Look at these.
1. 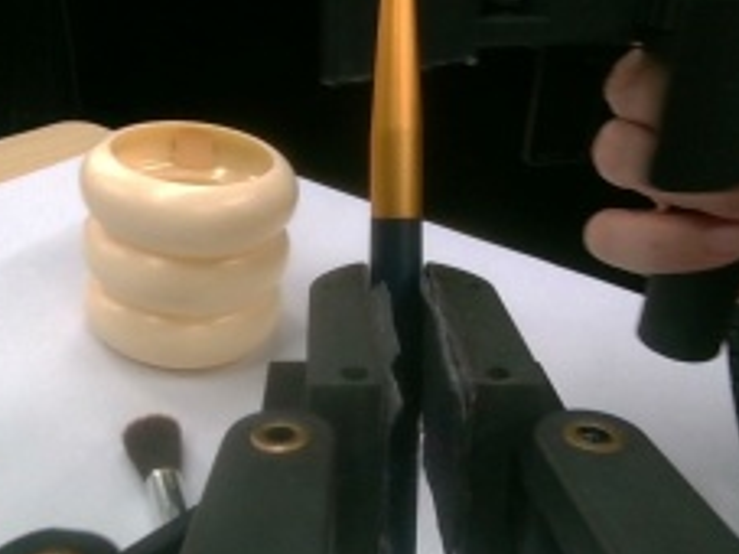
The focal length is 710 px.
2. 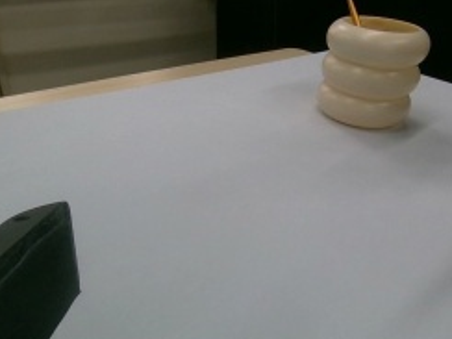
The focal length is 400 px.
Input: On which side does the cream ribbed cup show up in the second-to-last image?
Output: left
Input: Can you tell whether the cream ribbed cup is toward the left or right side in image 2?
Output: right
